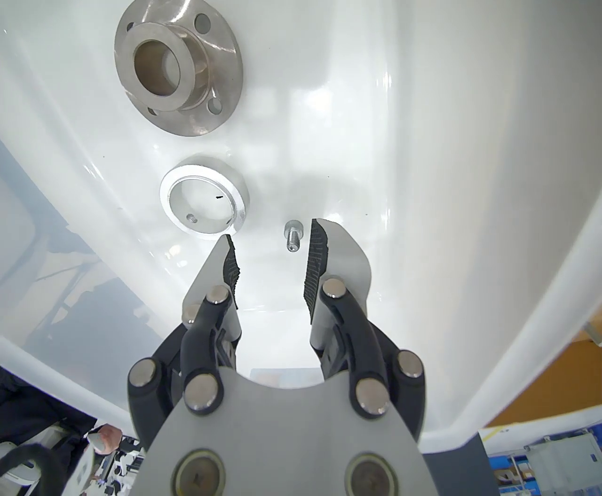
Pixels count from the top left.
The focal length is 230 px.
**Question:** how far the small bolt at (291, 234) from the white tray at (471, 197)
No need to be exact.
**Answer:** It's about 11 centimeters.

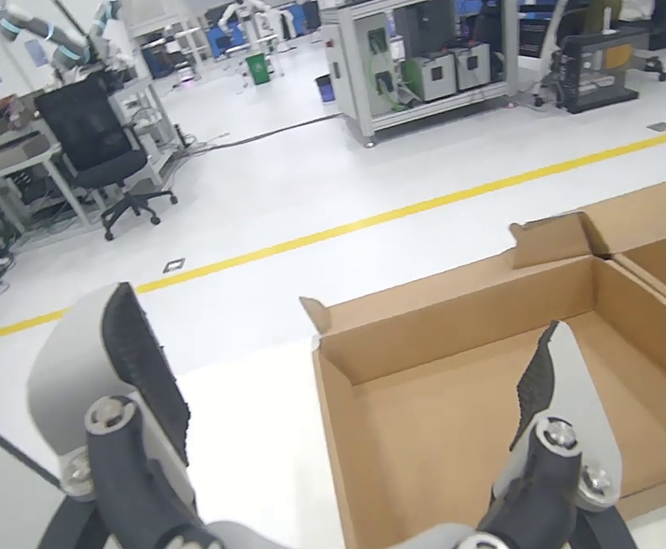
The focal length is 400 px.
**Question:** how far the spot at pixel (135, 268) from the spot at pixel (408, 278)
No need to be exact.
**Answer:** It's about 171 centimeters.

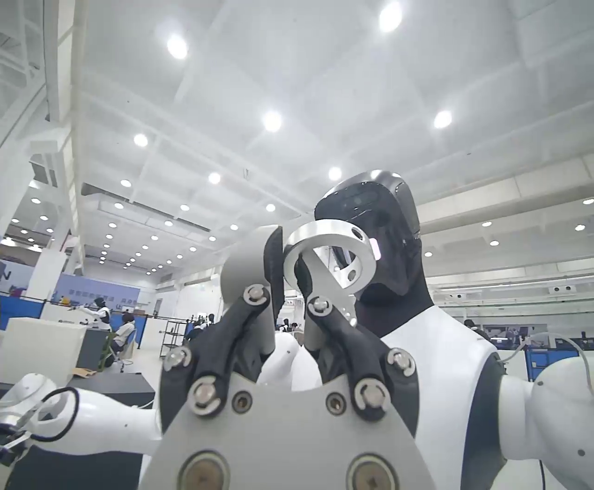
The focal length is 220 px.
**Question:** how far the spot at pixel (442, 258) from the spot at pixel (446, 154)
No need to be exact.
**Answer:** It's about 349 centimeters.

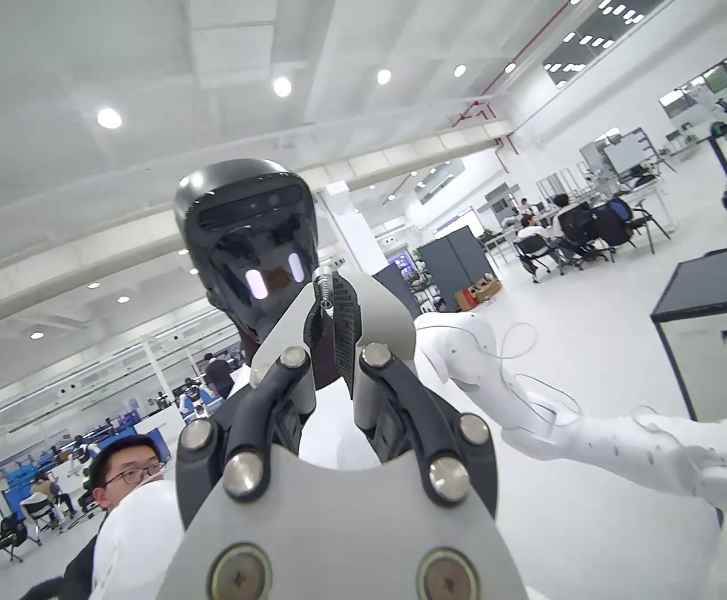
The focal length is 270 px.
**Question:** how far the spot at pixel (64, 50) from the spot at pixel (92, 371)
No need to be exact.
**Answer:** It's about 577 centimeters.

